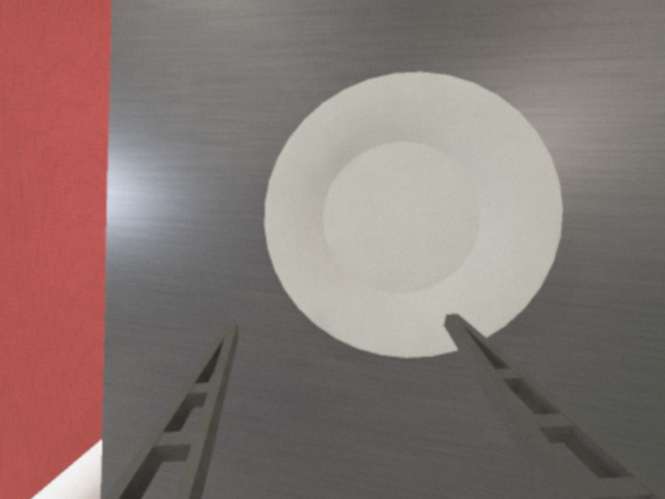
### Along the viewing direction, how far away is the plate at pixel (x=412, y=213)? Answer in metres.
About 0.186 m.

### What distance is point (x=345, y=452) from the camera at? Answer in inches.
About 8.2 in.

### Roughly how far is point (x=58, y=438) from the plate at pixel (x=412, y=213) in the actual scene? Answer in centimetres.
About 164.9 cm.

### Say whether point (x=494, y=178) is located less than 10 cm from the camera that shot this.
No.

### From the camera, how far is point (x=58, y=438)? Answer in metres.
About 1.079 m.

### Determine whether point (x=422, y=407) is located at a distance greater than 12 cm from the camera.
Yes.

